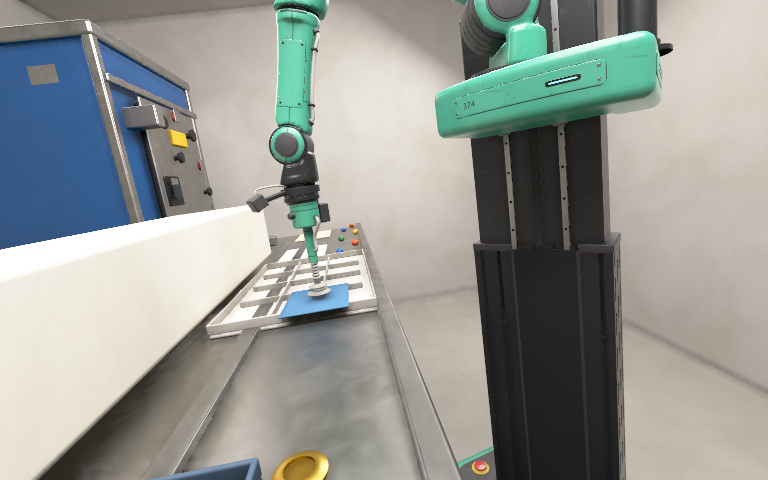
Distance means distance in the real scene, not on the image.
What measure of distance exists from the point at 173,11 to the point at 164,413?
307.3 cm

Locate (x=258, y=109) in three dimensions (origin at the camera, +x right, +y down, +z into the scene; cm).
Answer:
(-96.9, -100.8, 274.9)

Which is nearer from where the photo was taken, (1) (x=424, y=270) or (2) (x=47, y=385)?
(2) (x=47, y=385)

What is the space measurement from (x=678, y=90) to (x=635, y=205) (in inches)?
23.86

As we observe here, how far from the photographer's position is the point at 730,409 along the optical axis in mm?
1407

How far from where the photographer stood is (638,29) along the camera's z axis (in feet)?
1.81

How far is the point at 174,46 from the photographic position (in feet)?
8.59

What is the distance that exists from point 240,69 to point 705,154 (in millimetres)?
2886

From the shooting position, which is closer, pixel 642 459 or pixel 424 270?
pixel 642 459

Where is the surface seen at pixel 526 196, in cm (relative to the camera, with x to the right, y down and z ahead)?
(29.1, -8.9, 72.8)

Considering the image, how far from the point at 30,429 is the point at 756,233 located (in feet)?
6.88

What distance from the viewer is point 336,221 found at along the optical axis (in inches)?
116.17

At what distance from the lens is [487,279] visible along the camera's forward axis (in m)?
0.82

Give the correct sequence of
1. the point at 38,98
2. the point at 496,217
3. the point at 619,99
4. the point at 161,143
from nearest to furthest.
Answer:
the point at 619,99, the point at 496,217, the point at 38,98, the point at 161,143

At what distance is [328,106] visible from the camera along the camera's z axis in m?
2.80

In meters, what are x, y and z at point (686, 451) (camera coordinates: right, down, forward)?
(1.061, 0.742, 1.249)

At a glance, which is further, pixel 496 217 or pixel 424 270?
pixel 424 270

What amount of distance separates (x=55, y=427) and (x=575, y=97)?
2.177ft

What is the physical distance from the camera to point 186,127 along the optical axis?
1804 mm

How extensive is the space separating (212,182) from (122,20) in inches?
49.86

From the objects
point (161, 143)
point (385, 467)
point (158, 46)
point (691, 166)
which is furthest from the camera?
point (158, 46)

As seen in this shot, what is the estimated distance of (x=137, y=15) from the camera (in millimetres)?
2530

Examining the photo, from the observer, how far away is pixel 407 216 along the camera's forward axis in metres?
3.01
